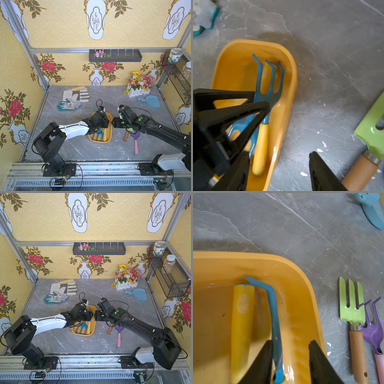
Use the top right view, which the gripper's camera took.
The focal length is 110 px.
Operator: I want to touch the storage box near <293, 74>. How should I move, in my own frame?
Robot: 22 mm right, 45 mm up and 89 mm forward, relative to the hand.
Operator: I want to touch the blue metal rake near <271, 86>. How should I move, in my own frame?
Robot: 12 mm left, 17 mm up and 117 mm forward, relative to the hand.
